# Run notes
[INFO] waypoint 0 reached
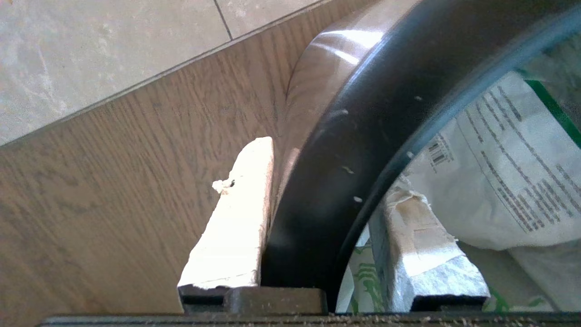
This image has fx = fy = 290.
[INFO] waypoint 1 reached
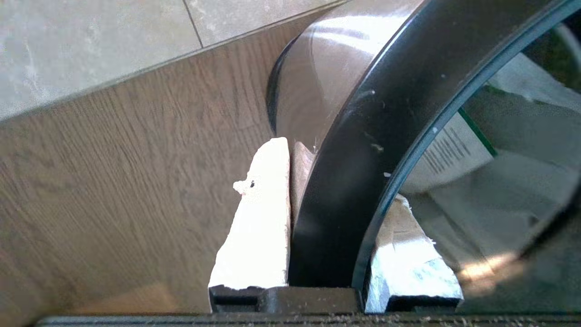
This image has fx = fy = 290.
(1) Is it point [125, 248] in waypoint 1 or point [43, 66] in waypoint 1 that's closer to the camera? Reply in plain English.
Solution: Point [43, 66] in waypoint 1 is nearer.
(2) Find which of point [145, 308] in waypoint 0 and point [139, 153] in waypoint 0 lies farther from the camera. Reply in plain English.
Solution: It's point [145, 308] in waypoint 0.
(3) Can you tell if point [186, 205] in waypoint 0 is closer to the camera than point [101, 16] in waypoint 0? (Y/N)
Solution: N.
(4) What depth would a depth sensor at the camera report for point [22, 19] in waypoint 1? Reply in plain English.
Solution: 0.424 m or so.
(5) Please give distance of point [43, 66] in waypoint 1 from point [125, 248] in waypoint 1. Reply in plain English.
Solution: Somewhere around 0.334 m.
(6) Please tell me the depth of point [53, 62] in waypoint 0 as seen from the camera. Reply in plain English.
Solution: Estimated at 0.390 m.
